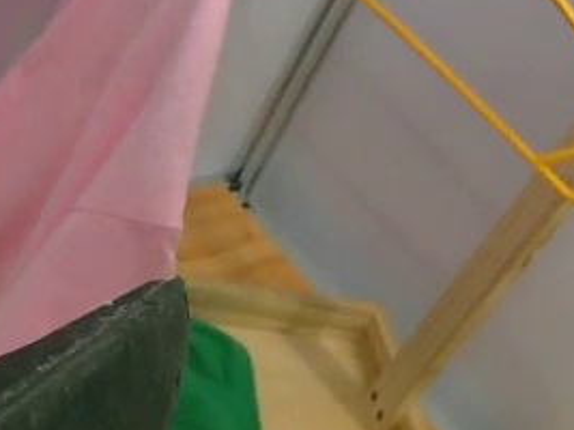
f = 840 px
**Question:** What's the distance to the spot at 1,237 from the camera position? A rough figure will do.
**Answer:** 25 inches.

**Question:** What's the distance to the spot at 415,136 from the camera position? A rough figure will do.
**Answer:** 36 inches.

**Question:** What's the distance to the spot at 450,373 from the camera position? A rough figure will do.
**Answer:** 37 inches.

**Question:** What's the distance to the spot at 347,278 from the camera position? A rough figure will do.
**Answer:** 40 inches.

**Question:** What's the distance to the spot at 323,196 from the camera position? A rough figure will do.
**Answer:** 41 inches.

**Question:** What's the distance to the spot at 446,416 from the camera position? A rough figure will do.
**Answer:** 38 inches.

